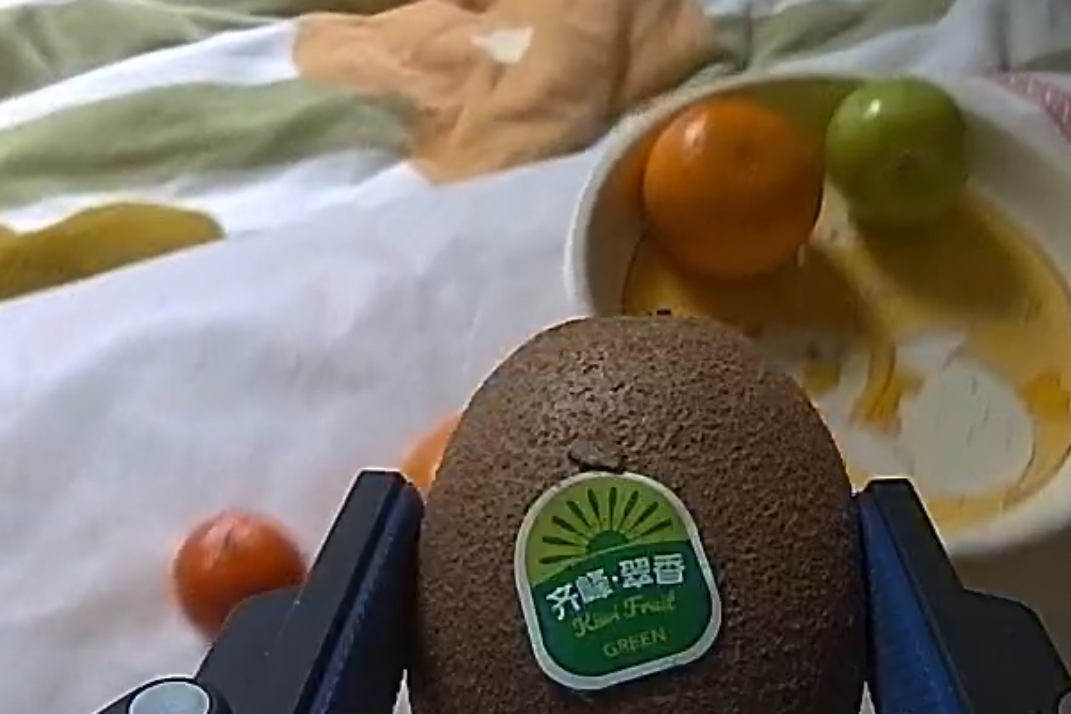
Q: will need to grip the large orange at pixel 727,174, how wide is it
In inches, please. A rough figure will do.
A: 2
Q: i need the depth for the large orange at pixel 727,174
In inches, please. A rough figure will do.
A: 13
